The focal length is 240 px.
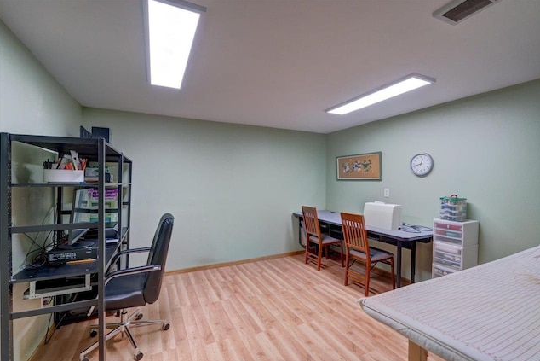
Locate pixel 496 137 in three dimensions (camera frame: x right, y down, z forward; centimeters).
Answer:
(224, -42, 234)

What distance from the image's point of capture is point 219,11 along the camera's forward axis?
1257 millimetres

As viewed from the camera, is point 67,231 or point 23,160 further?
point 67,231

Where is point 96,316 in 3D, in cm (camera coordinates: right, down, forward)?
(-171, 134, 233)

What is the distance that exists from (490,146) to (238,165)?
121 inches

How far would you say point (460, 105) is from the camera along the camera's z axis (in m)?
2.60

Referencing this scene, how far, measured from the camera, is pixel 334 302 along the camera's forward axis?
2598 millimetres

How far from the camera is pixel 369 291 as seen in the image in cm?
280

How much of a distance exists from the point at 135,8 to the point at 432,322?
1.94 m

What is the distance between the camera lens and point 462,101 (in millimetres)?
2575

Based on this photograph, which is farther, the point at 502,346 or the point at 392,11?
the point at 392,11

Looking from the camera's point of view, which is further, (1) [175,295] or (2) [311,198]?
(2) [311,198]

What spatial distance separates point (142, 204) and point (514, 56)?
3956mm

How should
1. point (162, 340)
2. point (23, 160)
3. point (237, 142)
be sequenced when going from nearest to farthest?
1. point (23, 160)
2. point (162, 340)
3. point (237, 142)

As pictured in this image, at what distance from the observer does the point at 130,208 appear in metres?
3.03

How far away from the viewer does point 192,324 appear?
2.20 metres

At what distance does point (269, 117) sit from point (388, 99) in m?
1.52

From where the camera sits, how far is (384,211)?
2.91m

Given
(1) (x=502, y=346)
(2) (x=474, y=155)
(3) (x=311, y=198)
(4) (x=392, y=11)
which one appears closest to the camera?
(1) (x=502, y=346)

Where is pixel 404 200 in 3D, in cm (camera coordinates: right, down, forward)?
(180, 26, 318)

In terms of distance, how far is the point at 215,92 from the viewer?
2.40 m

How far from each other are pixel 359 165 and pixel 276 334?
9.04 ft

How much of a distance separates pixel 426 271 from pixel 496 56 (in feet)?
7.60
